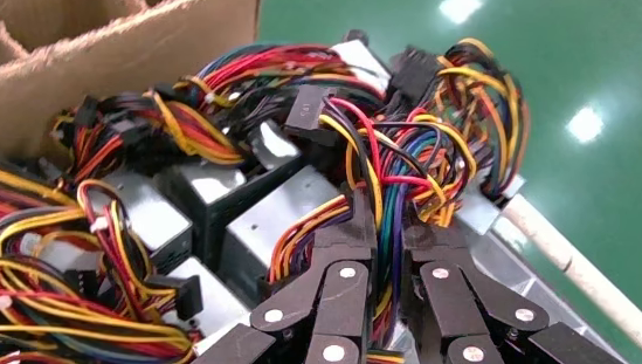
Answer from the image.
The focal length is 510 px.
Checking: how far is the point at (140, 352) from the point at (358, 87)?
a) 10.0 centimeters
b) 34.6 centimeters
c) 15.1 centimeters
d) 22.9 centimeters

d)

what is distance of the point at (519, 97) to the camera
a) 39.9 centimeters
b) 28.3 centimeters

a)

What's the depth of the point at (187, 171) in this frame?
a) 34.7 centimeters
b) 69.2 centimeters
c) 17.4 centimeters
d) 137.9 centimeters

a)

